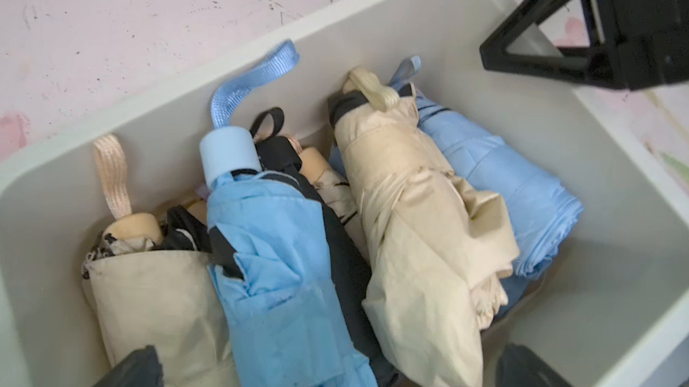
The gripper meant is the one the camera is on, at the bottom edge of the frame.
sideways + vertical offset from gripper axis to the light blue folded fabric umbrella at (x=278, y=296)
left 21 mm, down 26 mm
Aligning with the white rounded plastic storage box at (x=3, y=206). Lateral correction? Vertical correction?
left 141 mm, up 2 mm
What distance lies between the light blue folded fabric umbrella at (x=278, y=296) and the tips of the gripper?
60 mm
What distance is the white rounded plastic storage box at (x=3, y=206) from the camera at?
157 mm
